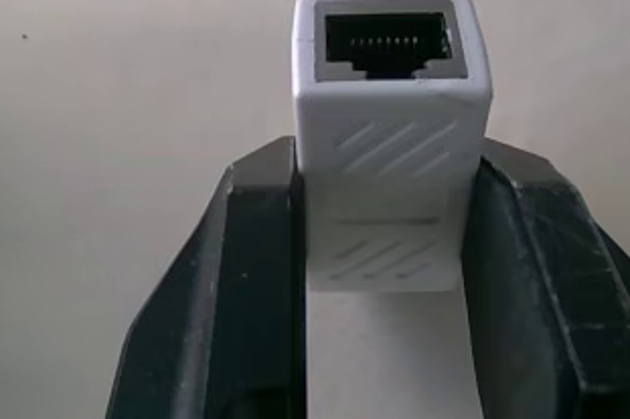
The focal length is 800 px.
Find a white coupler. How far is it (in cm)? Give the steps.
Location: (387, 90)
Edges: (294, 141), (481, 141)
Apparent size = 481 - 294 = 187 px
True size: about 2.0 cm
Depth = focal length * true size / apparent size = 800 * 2.0 / 187 = 8.6 cm
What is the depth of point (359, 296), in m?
0.104
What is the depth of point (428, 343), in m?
0.100
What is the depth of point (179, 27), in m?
0.131
